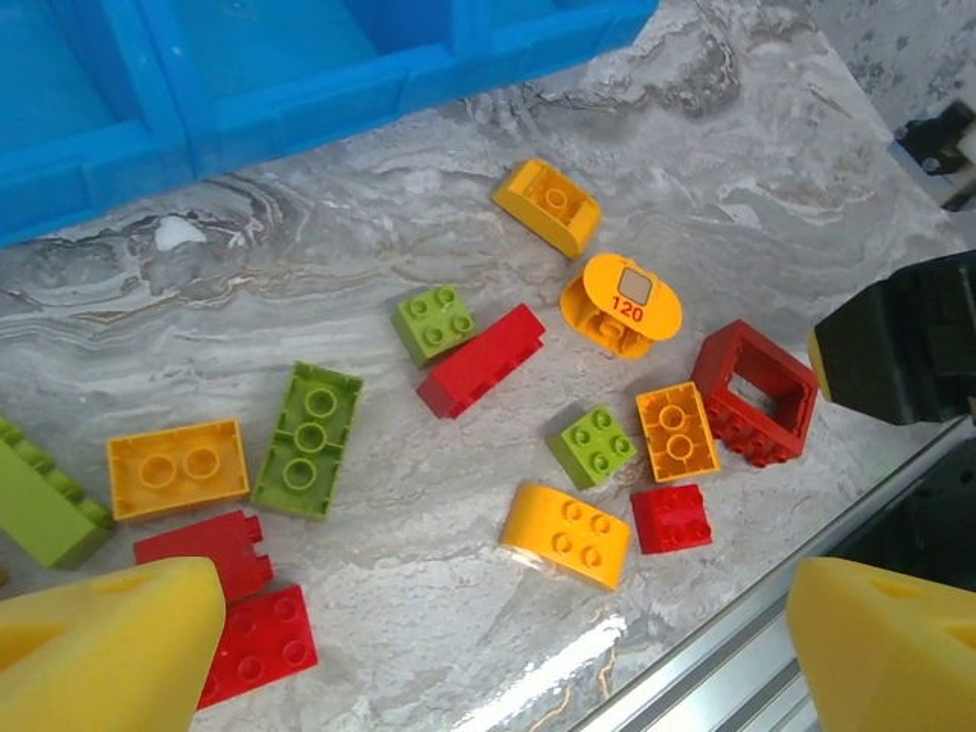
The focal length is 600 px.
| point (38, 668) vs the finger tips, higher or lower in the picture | lower |
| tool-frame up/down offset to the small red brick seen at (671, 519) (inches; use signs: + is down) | 5.1 |
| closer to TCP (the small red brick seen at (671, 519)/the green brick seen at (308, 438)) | green brick |
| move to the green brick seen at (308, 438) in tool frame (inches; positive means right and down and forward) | (-3.3, 2.7, 6.0) |
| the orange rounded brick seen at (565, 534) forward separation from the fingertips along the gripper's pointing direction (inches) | 5.9 |
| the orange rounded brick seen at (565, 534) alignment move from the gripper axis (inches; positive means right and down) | (1.2, 4.7) |
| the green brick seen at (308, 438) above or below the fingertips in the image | above |
